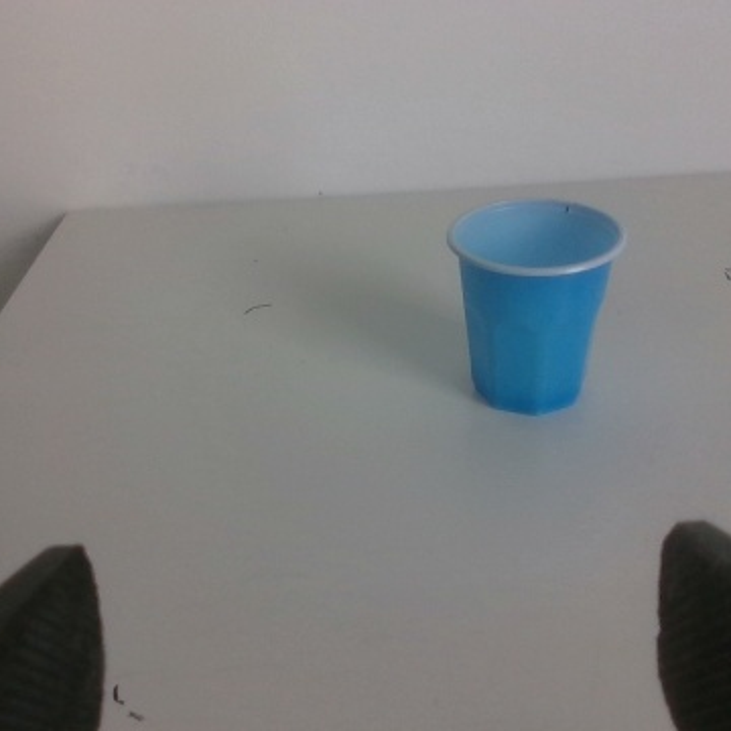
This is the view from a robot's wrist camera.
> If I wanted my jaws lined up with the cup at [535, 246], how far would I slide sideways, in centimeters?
7.8 centimeters right.
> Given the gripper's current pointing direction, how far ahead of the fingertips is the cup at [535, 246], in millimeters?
Approx. 311 millimeters.
